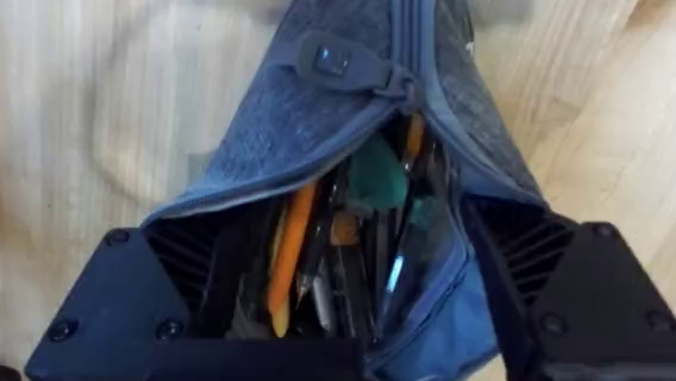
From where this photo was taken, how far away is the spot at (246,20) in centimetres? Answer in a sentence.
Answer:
It's roughly 21.2 cm from the lens.
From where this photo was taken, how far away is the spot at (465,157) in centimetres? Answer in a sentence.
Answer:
It's roughly 16.2 cm from the lens.
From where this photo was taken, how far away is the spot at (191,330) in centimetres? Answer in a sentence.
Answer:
It's roughly 13.2 cm from the lens.
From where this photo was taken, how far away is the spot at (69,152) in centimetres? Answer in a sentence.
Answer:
It's roughly 24.3 cm from the lens.
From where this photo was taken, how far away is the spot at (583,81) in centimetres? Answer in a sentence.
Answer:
It's roughly 22.1 cm from the lens.
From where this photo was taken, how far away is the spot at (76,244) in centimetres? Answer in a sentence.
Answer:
It's roughly 26.8 cm from the lens.
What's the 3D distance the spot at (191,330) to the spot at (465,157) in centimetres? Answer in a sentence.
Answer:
My estimate is 11.0 cm.
